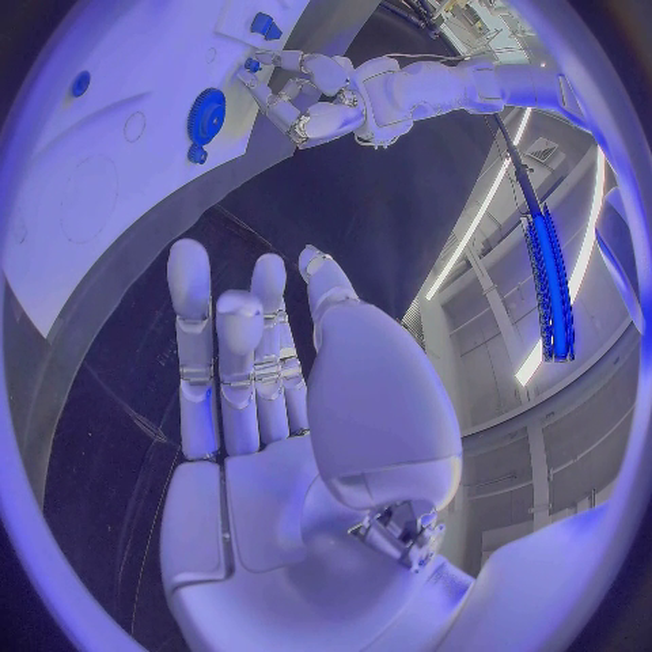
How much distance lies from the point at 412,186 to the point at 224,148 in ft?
2.905

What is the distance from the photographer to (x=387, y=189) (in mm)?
780

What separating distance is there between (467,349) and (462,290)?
82.0 cm

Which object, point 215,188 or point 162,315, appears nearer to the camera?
point 215,188

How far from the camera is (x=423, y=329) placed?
183.2 centimetres

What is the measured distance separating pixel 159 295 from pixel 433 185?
1351mm

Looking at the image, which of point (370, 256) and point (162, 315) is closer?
point (162, 315)

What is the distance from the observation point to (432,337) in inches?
75.44

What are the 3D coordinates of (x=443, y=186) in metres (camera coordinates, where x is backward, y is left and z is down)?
(-0.734, -0.660, -0.591)

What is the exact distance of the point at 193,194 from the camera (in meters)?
0.216

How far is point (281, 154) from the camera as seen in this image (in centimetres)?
50.4

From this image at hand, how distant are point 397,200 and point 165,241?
956mm

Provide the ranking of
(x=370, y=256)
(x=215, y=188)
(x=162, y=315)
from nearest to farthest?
1. (x=215, y=188)
2. (x=162, y=315)
3. (x=370, y=256)

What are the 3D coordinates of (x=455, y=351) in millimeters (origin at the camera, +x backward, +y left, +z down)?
(-2328, -2079, 317)

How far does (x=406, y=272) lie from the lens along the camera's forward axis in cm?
105.6

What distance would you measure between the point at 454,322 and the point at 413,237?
2464 millimetres

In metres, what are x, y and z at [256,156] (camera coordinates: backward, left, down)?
(-0.348, 0.150, -0.319)

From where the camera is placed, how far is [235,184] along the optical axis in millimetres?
334

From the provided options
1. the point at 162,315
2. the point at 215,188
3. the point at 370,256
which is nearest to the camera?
the point at 215,188

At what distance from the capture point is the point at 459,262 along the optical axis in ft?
8.303

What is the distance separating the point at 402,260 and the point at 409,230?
0.518 ft

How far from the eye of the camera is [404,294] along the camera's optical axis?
115.9cm
